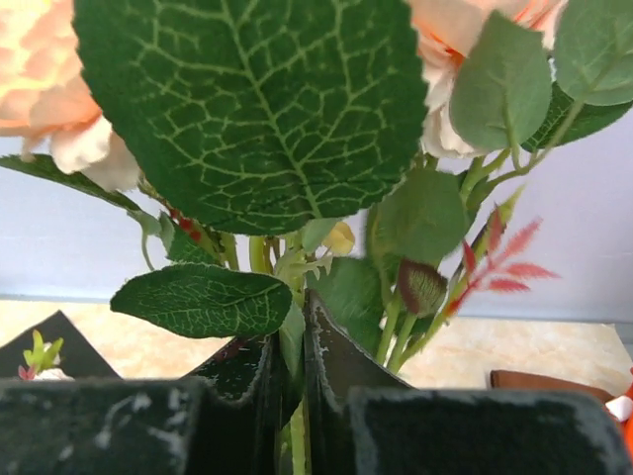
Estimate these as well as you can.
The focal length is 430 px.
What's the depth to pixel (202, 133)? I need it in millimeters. 67 millimeters.
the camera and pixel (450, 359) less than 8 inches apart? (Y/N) N.
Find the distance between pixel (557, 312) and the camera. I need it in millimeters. 504 millimeters.
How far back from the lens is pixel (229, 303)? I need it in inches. 3.8 inches.
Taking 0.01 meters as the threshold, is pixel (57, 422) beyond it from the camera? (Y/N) Y.
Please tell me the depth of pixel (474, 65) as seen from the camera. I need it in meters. 0.098 meters.
